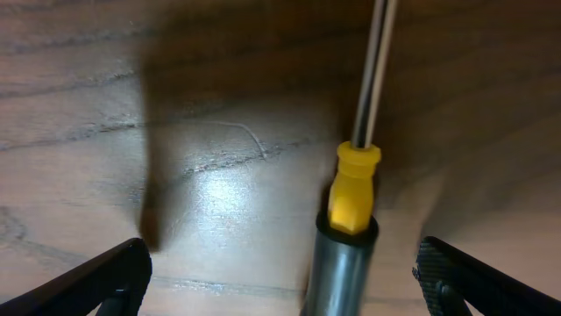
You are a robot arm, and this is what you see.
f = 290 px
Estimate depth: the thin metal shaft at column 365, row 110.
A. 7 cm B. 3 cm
A.
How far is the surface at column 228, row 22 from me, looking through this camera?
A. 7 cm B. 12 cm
A.
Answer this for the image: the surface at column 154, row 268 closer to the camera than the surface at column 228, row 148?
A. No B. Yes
A.
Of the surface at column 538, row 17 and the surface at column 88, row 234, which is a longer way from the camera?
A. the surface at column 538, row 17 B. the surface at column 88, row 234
B.
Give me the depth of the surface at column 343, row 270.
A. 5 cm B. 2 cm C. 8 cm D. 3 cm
C.
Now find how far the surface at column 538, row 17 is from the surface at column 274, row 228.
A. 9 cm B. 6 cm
A.
